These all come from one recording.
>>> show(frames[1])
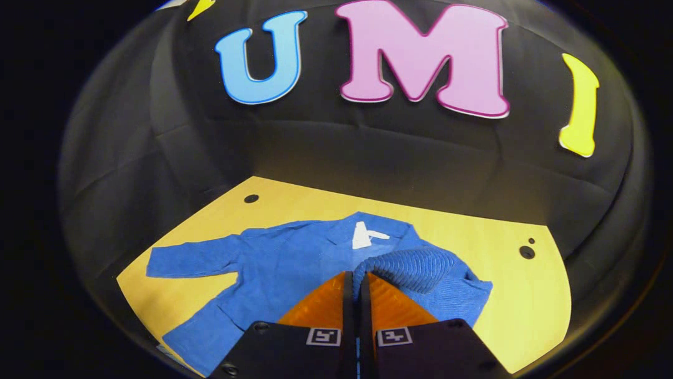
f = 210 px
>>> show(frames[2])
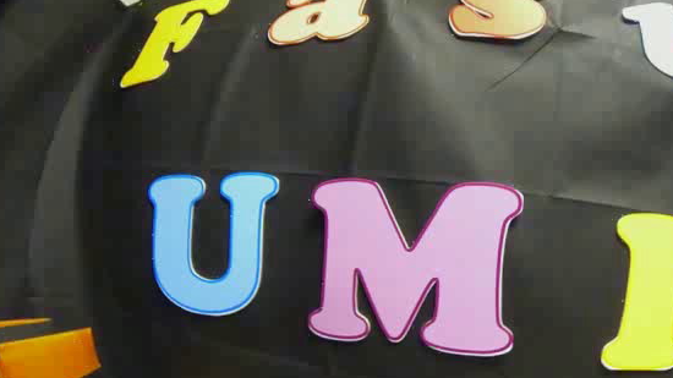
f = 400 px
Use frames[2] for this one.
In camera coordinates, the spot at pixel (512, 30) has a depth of 65 centimetres.
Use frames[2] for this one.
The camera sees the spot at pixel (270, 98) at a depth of 79 centimetres.
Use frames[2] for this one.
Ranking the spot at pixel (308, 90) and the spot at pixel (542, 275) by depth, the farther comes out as the spot at pixel (308, 90).
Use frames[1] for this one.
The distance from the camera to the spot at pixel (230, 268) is 37 centimetres.
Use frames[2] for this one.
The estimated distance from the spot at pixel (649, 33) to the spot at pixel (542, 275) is 60 centimetres.
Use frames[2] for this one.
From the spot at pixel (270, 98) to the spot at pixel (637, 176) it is 70 centimetres.
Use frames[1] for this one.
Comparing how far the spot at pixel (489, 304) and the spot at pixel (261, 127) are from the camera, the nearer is the spot at pixel (489, 304).
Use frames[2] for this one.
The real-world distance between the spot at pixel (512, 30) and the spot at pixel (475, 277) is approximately 53 centimetres.
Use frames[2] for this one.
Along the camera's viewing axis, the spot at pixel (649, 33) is 54 centimetres out.
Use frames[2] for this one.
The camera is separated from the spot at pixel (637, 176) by 50 centimetres.
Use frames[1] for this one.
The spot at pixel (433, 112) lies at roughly 35 centimetres from the camera.
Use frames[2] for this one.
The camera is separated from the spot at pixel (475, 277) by 56 centimetres.
